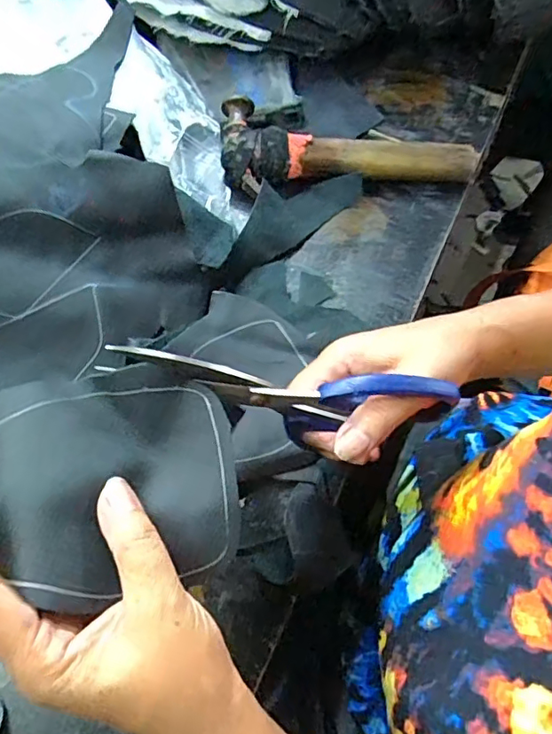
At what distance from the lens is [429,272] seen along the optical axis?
45.7 cm

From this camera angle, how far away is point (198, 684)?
227 mm

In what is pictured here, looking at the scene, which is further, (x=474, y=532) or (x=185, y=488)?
(x=474, y=532)

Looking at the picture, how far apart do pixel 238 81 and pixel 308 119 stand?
0.07 metres

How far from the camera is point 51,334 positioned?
15.19 inches

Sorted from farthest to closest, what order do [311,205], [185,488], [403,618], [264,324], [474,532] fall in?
[311,205], [264,324], [403,618], [474,532], [185,488]

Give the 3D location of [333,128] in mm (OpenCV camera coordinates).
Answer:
(55, -229, 522)

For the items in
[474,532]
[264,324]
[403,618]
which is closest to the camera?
[474,532]

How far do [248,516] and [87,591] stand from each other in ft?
0.55

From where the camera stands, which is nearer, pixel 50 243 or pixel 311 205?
pixel 50 243

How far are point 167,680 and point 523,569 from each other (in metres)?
0.17

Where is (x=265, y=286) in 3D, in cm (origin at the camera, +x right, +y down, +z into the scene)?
(-0.8, -6.5, 44.2)

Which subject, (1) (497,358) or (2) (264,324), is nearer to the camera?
(1) (497,358)

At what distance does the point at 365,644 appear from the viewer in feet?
1.33

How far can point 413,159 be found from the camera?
47.5 centimetres

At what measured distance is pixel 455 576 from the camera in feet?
1.07

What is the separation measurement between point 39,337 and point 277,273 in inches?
7.52

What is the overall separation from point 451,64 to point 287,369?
0.38m

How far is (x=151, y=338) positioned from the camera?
15.64 inches

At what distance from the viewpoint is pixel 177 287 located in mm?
403

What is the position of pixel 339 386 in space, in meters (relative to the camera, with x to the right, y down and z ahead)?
(0.033, 0.010, 0.288)

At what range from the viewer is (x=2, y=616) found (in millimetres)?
208

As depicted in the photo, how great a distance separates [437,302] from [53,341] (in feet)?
3.47
